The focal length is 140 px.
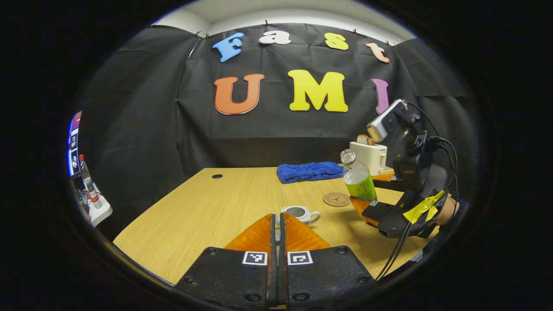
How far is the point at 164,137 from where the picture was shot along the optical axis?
607 millimetres

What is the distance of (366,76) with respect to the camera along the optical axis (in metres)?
0.591

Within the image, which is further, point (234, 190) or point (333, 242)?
point (234, 190)

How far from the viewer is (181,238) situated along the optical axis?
0.666ft

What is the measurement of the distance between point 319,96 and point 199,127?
2.331ft

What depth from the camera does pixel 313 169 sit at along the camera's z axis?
0.605 m

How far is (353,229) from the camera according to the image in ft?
0.784

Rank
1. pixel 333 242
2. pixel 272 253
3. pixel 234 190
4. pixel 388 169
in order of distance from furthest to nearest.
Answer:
pixel 388 169, pixel 234 190, pixel 333 242, pixel 272 253

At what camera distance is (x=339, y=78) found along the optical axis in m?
0.629

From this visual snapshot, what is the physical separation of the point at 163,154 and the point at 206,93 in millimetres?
485

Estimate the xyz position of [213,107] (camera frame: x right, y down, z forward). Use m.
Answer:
(-0.360, -0.343, 0.691)

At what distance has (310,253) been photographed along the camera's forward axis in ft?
0.211

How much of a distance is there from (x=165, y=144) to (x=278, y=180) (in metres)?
0.687

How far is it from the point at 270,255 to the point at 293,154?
683mm

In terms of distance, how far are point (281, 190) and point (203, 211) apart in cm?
27.5

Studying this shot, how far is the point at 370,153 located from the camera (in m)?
0.495

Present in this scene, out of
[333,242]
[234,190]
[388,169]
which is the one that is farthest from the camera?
[388,169]

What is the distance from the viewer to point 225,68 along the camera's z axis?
66.3 cm

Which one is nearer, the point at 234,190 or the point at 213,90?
the point at 234,190

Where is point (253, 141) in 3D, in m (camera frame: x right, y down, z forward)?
(-0.118, -0.107, 0.729)

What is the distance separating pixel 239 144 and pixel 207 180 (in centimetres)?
28.3

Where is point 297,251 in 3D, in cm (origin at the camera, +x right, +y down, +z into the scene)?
(1.5, 7.1, 7.4)

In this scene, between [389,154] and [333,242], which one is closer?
[333,242]
